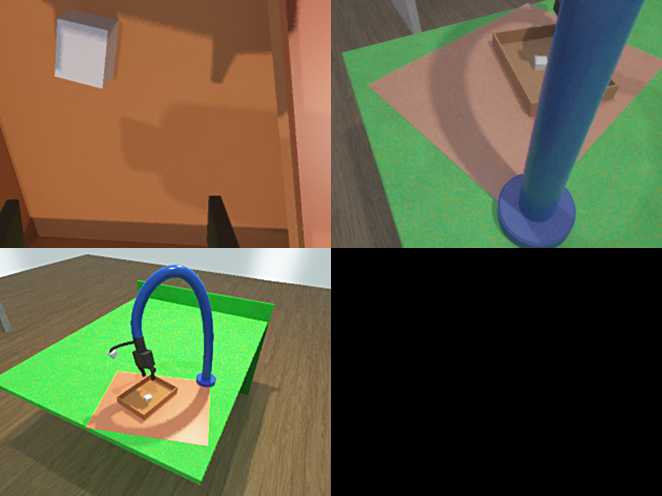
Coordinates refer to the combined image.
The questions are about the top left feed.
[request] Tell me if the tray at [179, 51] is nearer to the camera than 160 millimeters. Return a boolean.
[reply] false
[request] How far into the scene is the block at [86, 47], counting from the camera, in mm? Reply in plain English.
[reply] The distance from the camera to the block at [86, 47] is 211 millimeters.
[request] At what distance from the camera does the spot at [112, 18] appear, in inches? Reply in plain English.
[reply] The depth of the spot at [112, 18] is 8.5 inches.
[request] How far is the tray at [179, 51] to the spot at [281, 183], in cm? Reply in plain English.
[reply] In the real scene, the tray at [179, 51] and the spot at [281, 183] are separated by 7.6 centimeters, point to point.
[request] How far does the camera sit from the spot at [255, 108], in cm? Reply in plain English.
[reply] In camera coordinates, the spot at [255, 108] has a depth of 21.9 centimeters.
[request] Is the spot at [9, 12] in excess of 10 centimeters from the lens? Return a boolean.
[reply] true
